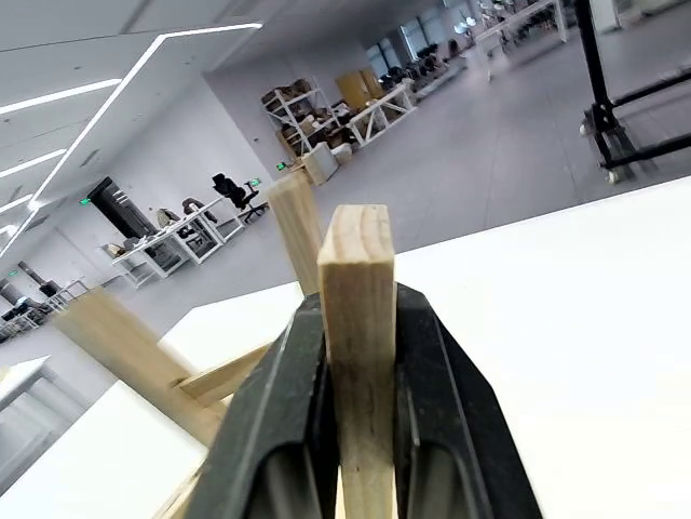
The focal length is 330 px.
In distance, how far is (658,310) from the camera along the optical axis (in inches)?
10.24

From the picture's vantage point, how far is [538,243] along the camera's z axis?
40.0 centimetres

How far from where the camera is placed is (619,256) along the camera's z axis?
1.054 ft

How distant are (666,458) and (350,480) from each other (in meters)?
0.216

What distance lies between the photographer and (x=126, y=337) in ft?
0.821

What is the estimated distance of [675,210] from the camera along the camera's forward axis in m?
0.329

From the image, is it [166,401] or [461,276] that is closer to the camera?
[166,401]

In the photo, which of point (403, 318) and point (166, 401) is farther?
point (166, 401)

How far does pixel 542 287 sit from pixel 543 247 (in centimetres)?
7.2

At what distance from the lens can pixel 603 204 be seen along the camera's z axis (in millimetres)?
394

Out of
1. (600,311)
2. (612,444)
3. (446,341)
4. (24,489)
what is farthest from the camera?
(24,489)

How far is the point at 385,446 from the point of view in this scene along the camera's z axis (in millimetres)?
72

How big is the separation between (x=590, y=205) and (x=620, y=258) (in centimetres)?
11.4

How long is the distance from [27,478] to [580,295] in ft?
3.312

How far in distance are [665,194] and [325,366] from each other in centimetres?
45.8

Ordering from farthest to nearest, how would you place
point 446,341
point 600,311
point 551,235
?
1. point 551,235
2. point 600,311
3. point 446,341

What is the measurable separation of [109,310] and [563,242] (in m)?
0.449

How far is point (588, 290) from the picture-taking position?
0.310 metres

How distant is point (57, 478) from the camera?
0.567 metres

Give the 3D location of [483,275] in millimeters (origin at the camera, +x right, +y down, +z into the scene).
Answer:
(155, -1, 406)

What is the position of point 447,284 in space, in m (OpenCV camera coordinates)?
(0.117, 0.012, 0.425)

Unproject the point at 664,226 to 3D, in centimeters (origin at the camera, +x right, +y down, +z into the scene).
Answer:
(30.2, -4.8, 32.0)

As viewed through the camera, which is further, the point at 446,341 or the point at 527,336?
the point at 527,336
